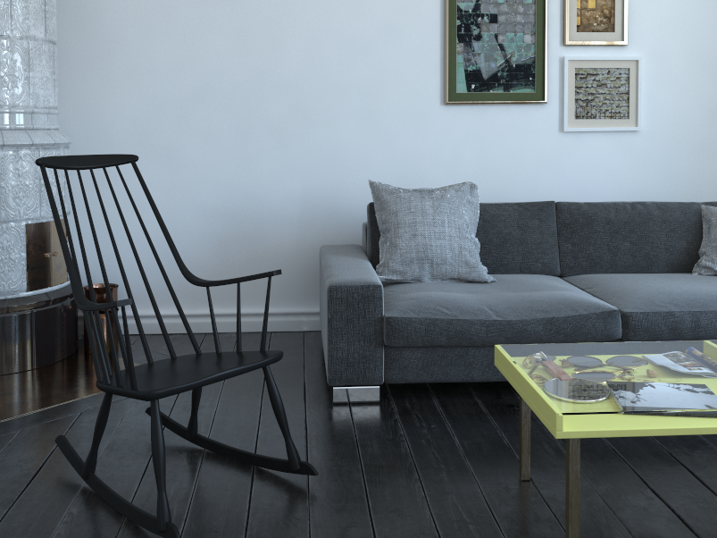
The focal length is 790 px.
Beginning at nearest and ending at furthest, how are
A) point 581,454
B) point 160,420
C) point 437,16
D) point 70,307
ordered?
point 160,420 → point 581,454 → point 70,307 → point 437,16

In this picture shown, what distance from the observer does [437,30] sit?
4.10m

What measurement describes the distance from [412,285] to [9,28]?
2.14m

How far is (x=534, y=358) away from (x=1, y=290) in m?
8.78

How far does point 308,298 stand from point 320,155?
2.52ft

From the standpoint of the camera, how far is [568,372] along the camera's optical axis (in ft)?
35.9

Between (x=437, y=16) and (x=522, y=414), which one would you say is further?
(x=437, y=16)

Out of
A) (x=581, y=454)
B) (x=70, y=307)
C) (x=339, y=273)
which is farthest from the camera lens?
(x=70, y=307)

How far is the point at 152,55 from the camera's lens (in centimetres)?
400

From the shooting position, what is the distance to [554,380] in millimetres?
10889

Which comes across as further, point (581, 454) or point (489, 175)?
point (489, 175)

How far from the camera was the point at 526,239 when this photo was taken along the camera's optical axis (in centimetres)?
390

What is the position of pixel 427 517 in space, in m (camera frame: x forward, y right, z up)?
(2.34, 0.19, -0.69)

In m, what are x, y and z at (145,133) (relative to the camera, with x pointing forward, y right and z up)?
(4.07, -1.13, 0.71)

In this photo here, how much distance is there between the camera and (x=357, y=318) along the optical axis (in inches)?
124

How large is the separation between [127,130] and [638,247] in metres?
2.68

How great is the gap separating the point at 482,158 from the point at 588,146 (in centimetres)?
59

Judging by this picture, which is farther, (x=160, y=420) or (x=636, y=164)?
(x=636, y=164)

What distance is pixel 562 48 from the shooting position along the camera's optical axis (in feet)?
13.7

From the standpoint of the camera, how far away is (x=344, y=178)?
4198mm

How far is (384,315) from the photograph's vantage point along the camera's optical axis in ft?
10.4

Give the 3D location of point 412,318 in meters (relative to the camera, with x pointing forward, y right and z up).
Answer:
(3.15, 0.21, -0.19)

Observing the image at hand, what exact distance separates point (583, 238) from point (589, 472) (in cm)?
157
